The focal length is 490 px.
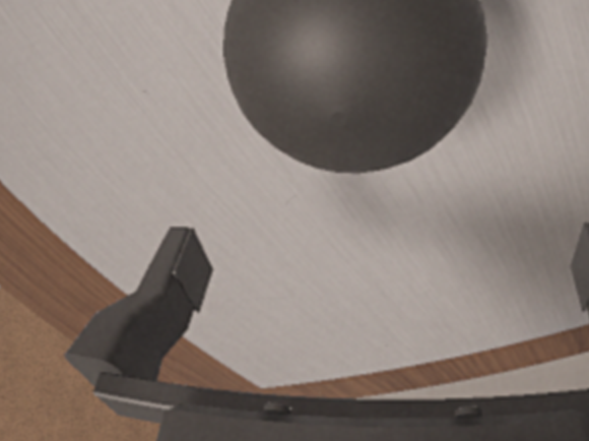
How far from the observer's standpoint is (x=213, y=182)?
0.21m

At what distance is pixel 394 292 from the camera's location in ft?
0.83

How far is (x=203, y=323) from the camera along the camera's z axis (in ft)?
1.03

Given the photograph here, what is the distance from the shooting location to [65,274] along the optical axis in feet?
1.02

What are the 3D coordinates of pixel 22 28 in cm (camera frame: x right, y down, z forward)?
(-11.6, -7.2, 17.0)

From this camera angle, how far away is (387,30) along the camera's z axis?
0.279 ft

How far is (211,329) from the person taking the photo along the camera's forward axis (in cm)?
31.9

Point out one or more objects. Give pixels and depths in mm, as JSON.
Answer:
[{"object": "ball", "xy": [355, 42], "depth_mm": 86}]

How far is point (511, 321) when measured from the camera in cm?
26.1

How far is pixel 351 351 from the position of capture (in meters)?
0.31

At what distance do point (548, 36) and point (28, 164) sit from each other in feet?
0.80

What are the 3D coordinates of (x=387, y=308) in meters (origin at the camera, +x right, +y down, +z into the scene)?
(0.050, 0.049, 0.266)
